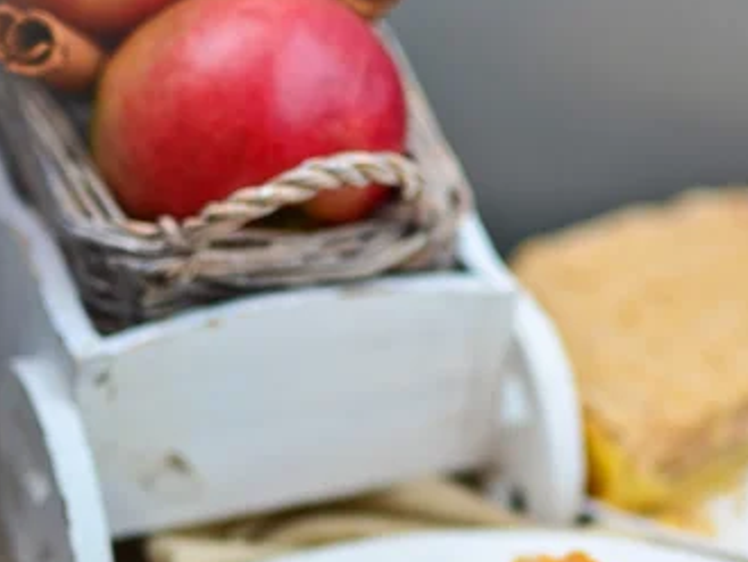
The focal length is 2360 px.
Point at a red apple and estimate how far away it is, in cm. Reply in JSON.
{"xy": [244, 98], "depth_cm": 57.4}
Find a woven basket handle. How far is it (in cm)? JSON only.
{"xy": [303, 189], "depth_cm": 56.3}
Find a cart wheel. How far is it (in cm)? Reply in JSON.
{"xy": [51, 506], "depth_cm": 58.5}
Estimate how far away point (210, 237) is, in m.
0.570
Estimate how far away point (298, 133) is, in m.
0.578
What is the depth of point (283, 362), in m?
0.598
